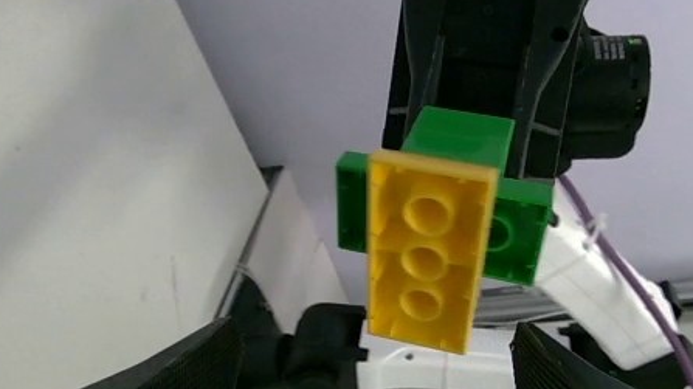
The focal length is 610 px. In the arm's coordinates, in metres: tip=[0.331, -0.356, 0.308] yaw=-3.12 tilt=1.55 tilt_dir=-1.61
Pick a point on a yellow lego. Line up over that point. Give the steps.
Yellow lego: at (431, 205)
Going straight down, the gripper lands: left of the image
Error right in the image ≈ -0.006 m, ignoring height (the point only appears right of the landing spot because of the viewpoint)
Error up in the image ≈ 0.030 m
Image right, in the arm's axes = (cos(yaw), sin(yaw)) = (cos(-3.12), sin(-3.12)) = (-1.000, -0.022)
Image up, in the arm's axes = (-sin(yaw), cos(yaw)) = (0.022, -1.000)
Move = error right × image right + error up × image up = -0.006 × (-1.000, -0.022) + 0.030 × (0.022, -1.000) = (0.007, -0.030) m
Goal = tip + move = (0.331, -0.356) + (0.007, -0.030) = (0.338, -0.386) m
Length of the move = √(0.007² + (-0.030)²) = 0.031 m
Lined up to begin with (within 0.02 m)? 0.031 ≥ 0.02, so no
